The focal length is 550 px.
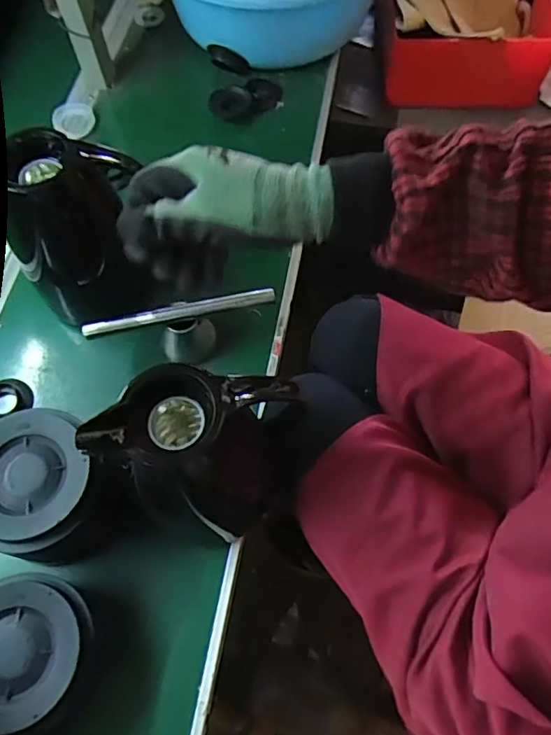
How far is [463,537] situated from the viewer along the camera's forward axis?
1.633ft

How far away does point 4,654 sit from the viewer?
43.9cm

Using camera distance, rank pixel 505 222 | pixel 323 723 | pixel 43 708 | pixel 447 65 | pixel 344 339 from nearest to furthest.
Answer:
pixel 505 222
pixel 43 708
pixel 344 339
pixel 447 65
pixel 323 723

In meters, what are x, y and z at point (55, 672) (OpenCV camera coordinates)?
(-0.174, 0.241, 0.437)

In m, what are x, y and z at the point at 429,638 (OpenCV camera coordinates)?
(0.129, 0.227, 0.462)

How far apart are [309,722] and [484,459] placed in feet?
2.980

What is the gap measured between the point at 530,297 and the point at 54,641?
452 millimetres

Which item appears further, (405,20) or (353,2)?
(405,20)

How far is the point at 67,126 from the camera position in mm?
716

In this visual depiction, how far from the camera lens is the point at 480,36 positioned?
3.067 ft

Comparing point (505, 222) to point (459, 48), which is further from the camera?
point (459, 48)

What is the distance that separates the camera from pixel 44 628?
1.475ft

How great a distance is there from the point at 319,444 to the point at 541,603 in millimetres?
217

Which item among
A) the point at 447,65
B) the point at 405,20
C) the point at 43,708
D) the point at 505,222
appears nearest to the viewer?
the point at 505,222

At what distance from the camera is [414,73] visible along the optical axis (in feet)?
3.363

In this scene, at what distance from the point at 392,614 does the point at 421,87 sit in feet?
3.226

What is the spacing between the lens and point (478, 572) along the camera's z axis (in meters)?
0.471

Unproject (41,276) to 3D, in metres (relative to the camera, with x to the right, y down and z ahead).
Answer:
(-0.236, -0.091, 0.556)

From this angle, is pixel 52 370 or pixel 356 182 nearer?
pixel 52 370

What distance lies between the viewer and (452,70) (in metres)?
1.032

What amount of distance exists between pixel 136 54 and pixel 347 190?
0.457 metres

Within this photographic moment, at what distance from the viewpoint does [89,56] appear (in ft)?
2.242

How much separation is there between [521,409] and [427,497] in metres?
0.137
